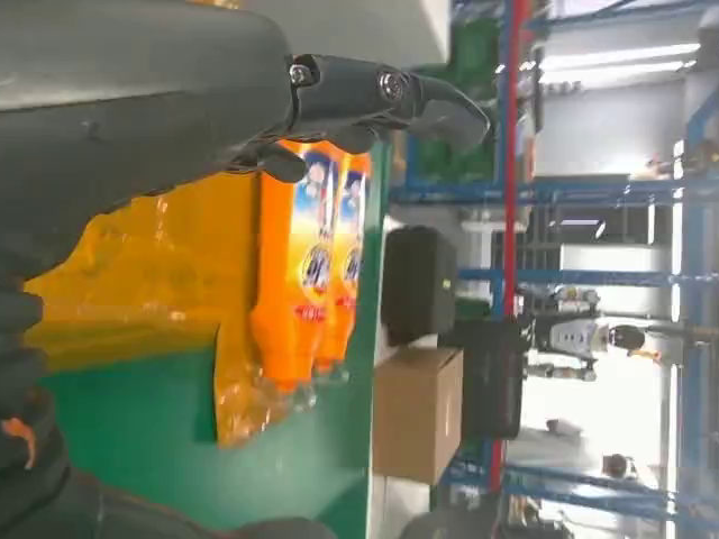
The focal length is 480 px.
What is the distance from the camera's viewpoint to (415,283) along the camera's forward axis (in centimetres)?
89.1

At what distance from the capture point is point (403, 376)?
84.7 centimetres

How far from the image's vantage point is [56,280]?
0.990ft

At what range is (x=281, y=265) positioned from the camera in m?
0.461

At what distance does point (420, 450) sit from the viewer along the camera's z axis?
82.6cm
